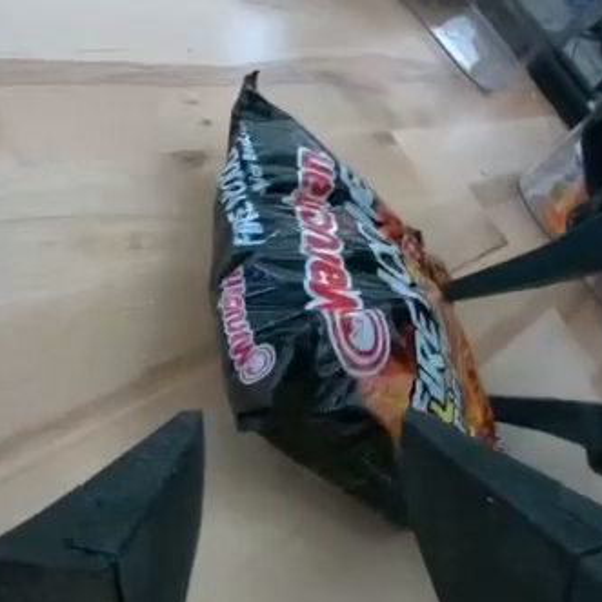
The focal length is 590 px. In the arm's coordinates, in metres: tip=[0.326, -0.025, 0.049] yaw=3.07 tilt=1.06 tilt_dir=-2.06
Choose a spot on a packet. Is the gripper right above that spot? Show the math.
Packet: pixel (328, 308)
Spot straight below the gripper: (157, 510)
Error right in the picture ≈ 0.013 m
Error up in the picture ≈ 0.037 m
Picture right, in the arm's axes = (cos(yaw), sin(yaw)) = (cos(3.07), sin(3.07)) = (-0.997, 0.072)
Picture up, in the arm's axes = (-sin(yaw), cos(yaw)) = (-0.072, -0.997)
Move = error right × picture right + error up × picture up = 0.013 × (-0.997, 0.072) + 0.037 × (-0.072, -0.997) = (-0.016, -0.036) m
Goal = tip + move = (0.326, -0.025) + (-0.016, -0.036) = (0.310, -0.061) m
Length of the move = √((-0.016)² + (-0.036)²) = 0.039 m
Lined up (within 0.02 m)? 0.039 ≥ 0.02, so no
